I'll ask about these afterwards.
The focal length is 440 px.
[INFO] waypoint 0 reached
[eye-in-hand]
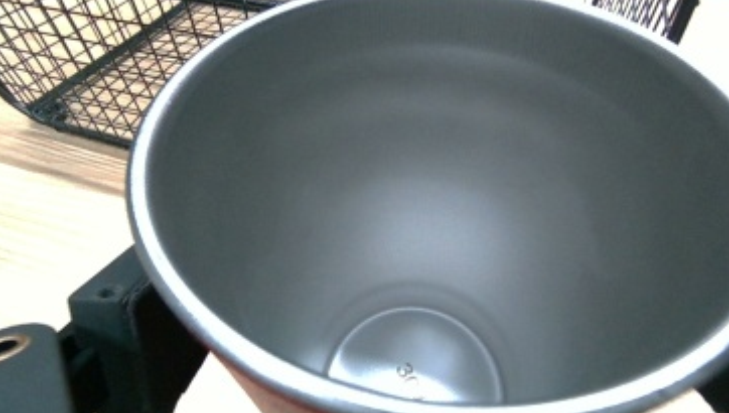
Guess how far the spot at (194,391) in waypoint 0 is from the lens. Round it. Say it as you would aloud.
seventeen centimetres
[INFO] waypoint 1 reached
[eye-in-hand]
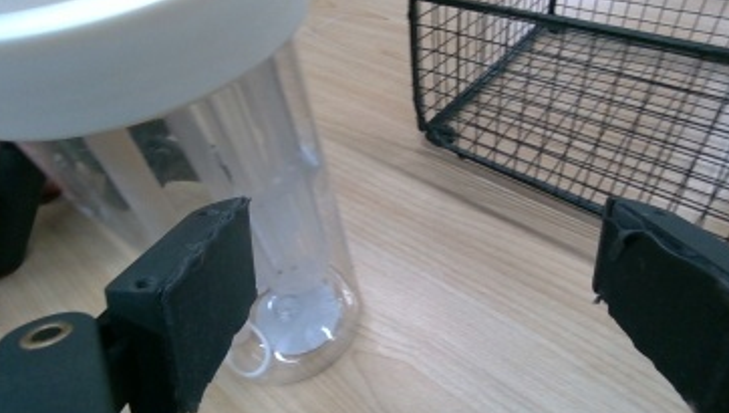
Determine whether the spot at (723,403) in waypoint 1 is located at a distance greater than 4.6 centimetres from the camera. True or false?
true
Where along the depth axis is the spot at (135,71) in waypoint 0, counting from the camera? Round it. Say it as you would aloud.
thirty-one centimetres
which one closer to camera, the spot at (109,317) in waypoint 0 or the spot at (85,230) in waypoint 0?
the spot at (109,317) in waypoint 0
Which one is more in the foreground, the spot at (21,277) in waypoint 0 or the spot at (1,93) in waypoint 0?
the spot at (21,277) in waypoint 0
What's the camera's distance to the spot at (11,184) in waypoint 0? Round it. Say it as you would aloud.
twenty-five centimetres
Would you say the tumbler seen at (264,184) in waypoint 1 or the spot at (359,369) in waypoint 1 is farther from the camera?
the spot at (359,369) in waypoint 1
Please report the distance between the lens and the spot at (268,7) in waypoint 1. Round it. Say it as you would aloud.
nine centimetres
